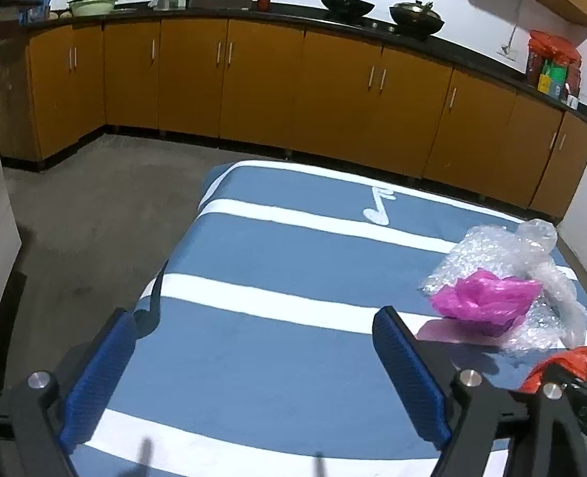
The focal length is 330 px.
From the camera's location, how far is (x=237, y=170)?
1.449 ft

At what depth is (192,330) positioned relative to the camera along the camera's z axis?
0.723 ft

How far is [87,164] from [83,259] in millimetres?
763

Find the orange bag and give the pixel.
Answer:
[563,359]

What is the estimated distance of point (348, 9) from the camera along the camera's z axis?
1.402 metres

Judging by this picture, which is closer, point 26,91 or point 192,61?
point 26,91

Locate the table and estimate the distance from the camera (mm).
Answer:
(258, 358), 213 mm

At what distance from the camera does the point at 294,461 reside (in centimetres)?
15.7

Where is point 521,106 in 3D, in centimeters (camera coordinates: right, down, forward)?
(128.0, -69.6, 135.9)

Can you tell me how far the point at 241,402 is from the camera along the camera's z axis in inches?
7.21

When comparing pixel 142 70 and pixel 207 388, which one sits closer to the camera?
pixel 207 388

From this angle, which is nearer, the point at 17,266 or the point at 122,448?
the point at 122,448

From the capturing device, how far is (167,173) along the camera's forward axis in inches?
56.92

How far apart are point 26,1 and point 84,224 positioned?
84.7cm

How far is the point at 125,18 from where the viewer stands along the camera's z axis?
4.254 ft

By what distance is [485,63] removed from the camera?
1697mm

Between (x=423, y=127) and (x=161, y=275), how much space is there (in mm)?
1615

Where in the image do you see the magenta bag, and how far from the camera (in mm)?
(486, 300), 210 mm

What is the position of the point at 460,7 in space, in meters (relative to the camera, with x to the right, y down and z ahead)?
(1.146, -1.471, 1.525)

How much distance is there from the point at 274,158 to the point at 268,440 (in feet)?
5.419
